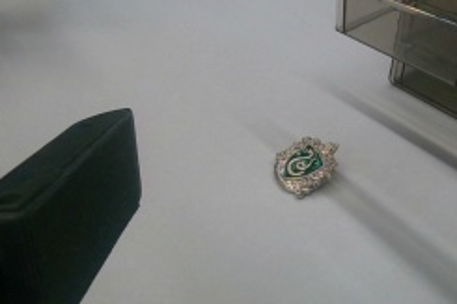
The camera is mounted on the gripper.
1. Width of the green crest badge located at (x=303, y=161) please. Measure in centimetres. Return JSON.
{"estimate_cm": 3.8}
2. What's the depth to the green crest badge located at (x=303, y=161), in centimetres? Return JSON.
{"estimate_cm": 22.9}
